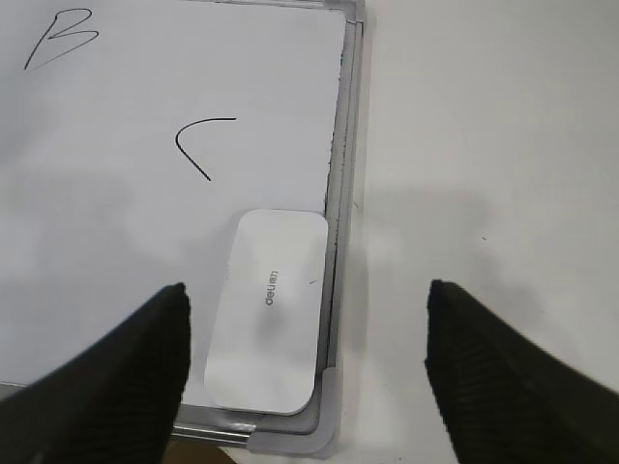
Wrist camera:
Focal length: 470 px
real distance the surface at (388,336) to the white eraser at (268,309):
8.6 centimetres
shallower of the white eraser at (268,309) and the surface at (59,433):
the surface at (59,433)
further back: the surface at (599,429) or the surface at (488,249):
the surface at (488,249)
